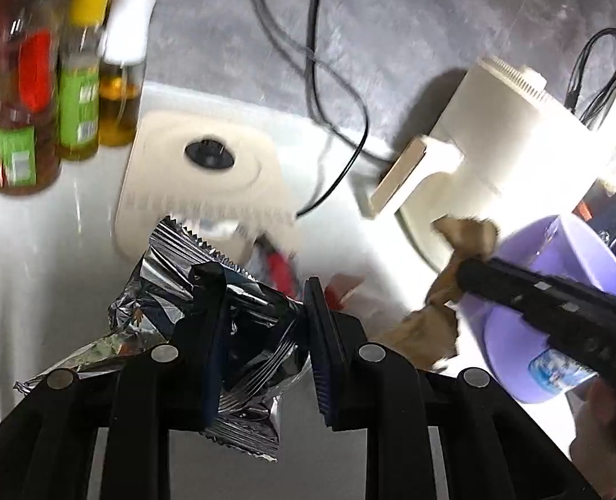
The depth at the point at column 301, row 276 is thirty-four centimetres.
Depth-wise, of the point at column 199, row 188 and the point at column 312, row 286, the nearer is the point at column 312, row 286.
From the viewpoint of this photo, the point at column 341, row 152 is fifty centimetres away.
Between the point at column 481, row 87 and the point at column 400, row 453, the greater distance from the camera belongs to the point at column 481, row 87.
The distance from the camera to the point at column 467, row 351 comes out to thirty-six centimetres.
